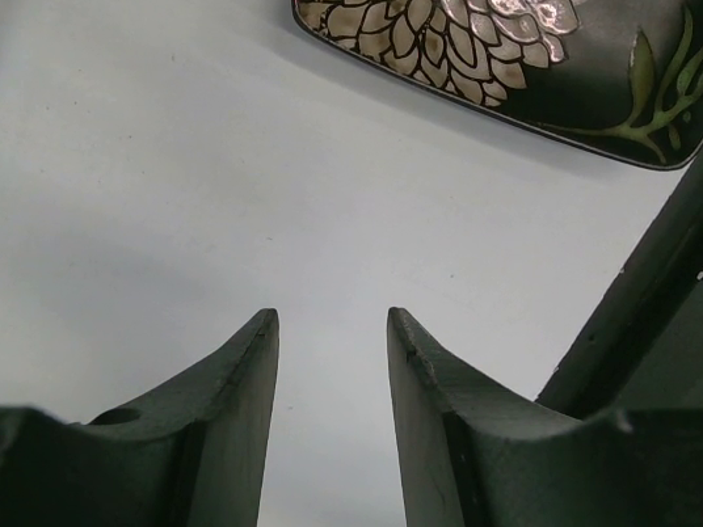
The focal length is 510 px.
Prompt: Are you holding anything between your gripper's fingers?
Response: No, there is nothing between my gripper's fingers.

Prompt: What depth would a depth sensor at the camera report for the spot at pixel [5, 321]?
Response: 9.9 inches.

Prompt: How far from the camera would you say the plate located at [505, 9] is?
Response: 8.7 inches.

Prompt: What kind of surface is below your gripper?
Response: A plain, pale whitish-grey surface

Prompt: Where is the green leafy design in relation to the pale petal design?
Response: The green leafy design is to the right of the pale petal design.

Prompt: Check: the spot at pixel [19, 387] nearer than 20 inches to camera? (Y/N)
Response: Y.

